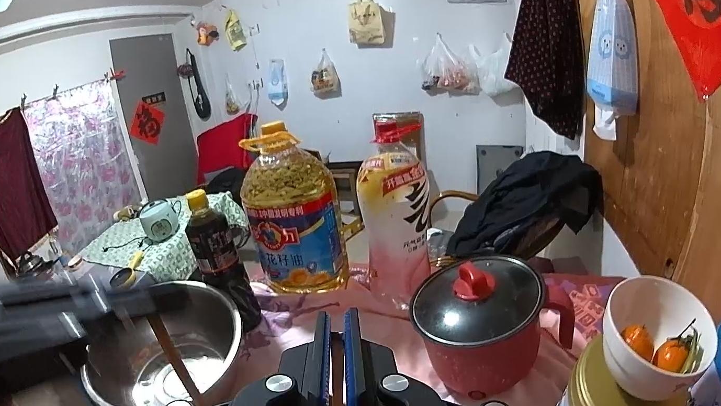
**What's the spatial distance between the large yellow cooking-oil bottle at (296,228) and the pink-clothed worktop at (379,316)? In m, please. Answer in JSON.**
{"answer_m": 0.203}

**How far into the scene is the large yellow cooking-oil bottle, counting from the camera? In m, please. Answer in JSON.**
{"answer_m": 0.512}

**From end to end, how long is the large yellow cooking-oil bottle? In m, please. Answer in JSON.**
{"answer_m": 0.296}

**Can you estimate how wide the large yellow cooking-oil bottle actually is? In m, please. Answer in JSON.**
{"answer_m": 0.154}

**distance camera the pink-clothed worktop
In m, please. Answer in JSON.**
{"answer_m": 0.534}

